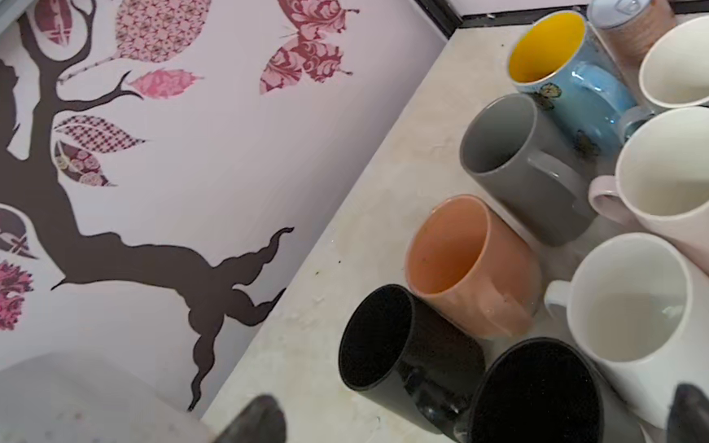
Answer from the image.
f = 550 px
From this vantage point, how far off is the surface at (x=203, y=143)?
Approximately 79 cm.

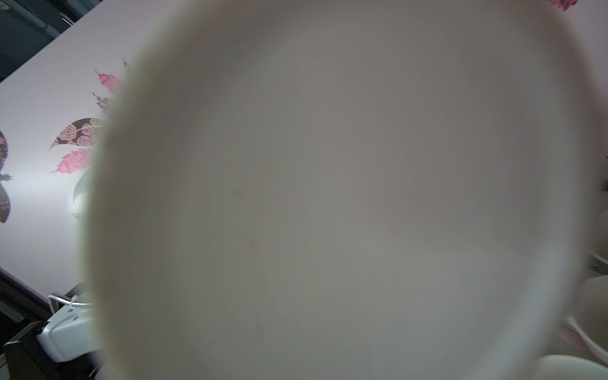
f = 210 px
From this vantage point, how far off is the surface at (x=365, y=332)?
Approximately 8 cm.

